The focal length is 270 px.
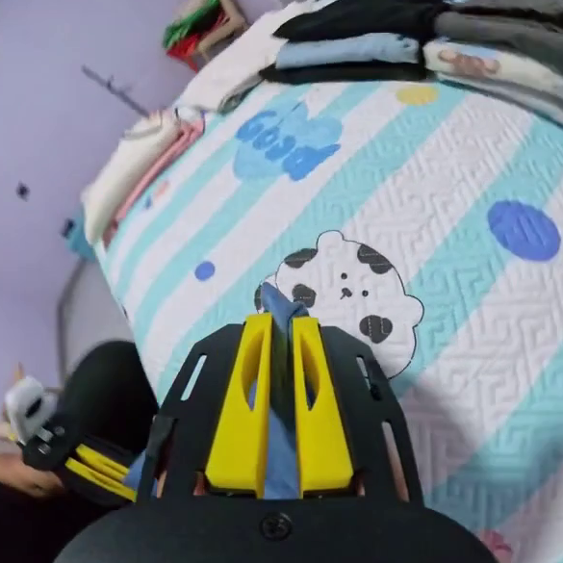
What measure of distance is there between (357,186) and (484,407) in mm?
238

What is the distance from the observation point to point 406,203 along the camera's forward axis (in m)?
0.242

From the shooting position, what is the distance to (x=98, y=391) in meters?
0.340

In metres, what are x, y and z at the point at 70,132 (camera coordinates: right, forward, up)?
(-1.629, 1.575, 1.235)

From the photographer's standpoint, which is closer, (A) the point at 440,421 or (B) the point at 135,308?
(A) the point at 440,421

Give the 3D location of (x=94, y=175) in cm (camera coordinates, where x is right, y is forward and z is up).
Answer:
(-154.6, 187.5, 93.5)

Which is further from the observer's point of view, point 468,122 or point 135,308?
point 135,308

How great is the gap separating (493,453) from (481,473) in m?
0.016

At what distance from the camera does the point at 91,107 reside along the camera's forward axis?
156.7cm

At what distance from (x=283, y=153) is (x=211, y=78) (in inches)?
16.70

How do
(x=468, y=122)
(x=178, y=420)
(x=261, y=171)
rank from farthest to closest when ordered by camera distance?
1. (x=261, y=171)
2. (x=468, y=122)
3. (x=178, y=420)

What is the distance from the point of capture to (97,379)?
0.349 metres

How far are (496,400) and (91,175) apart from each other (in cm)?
265.4

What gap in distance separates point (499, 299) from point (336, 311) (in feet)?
0.452

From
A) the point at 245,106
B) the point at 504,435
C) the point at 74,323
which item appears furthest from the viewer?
the point at 74,323

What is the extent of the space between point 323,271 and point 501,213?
0.176 m

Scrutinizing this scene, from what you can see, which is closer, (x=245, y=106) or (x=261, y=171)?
(x=261, y=171)

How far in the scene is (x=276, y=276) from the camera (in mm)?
281

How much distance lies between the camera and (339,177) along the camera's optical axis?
0.295 m

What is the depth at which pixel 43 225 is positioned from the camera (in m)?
1.823

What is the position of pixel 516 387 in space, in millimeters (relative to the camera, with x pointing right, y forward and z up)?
(169, 139, -69)

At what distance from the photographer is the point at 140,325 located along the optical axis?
0.377 m

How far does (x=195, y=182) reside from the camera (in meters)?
0.438
